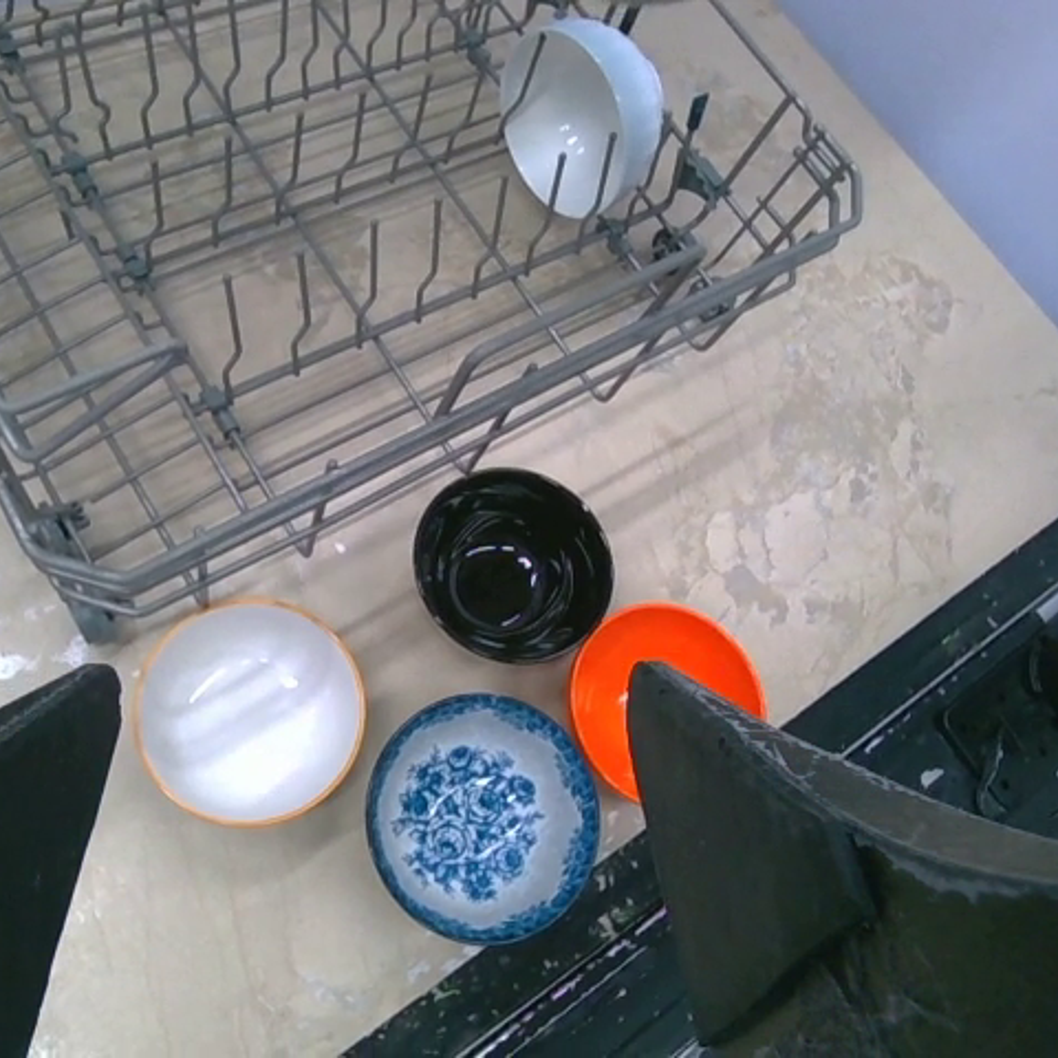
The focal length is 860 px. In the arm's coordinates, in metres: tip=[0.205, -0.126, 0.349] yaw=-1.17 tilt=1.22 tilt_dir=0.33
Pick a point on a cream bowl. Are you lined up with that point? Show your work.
Cream bowl: at (250, 710)
Where the gripper would land, going straight down: (284, 812)
Offset right in the picture ≈ -0.020 m
Offset up in the picture ≈ 0.054 m
Picture right, in the arm's axes = (cos(yaw), sin(yaw)) = (cos(-1.17), sin(-1.17)) = (0.390, -0.921)
Picture up, in the arm's axes = (-sin(yaw), cos(yaw)) = (0.921, 0.390)
Move = offset right * picture right + offset up * picture up = -0.020 * (0.390, -0.921) + 0.054 * (0.921, 0.390) = (0.042, 0.039) m
New position = tip + move = (0.205, -0.126) + (0.042, 0.039) = (0.247, -0.087) m
Distance to move = sqrt(0.042^2 + 0.039^2) = 0.057 m
Lined up (within 0.02 m)? 0.057 >= 0.02, so no
